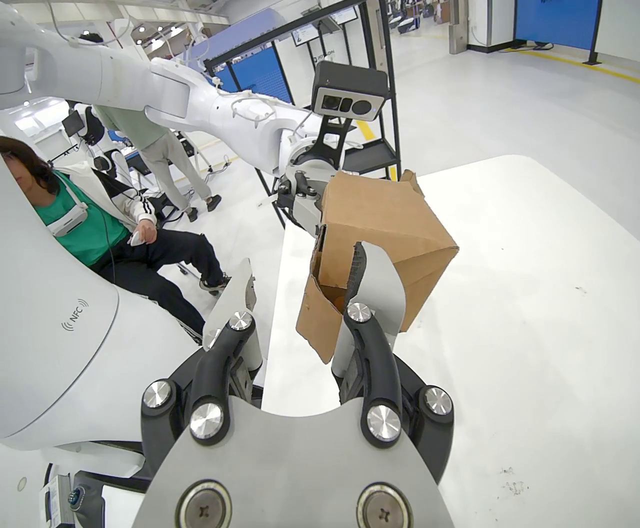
Of the point at (436,314) and the point at (237,202), the more remote from the camera is the point at (237,202).
Of the point at (38,129) and the point at (501,64), the more remote from the camera is the point at (38,129).
Of the point at (135,494) and the point at (484,88), the more remote from the camera is the point at (484,88).
From the lens, the point at (214,480) is about 0.05 m away.
The real-world distance between the point at (436,314) and the point at (484,88) is approximately 3.36 m.
